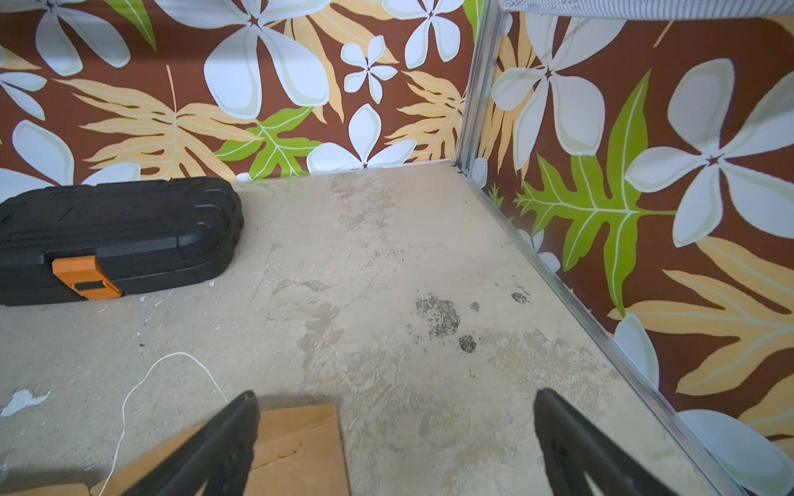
Tell me which way, left or right, the TCP should go for the orange latch. Reply in plain English. Relative to my fingers, the orange latch is on my left.
Tell me which way, left or right, the TCP should go for the black case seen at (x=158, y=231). Reply in plain English. Relative to my fingers, the black case is on my left.
What advance is still needed to bring the fingertips level with the orange latch, in centimeters? Reply in plain English. Along the gripper's pointing direction, the orange latch lies ahead of the fingertips by 17.8cm.
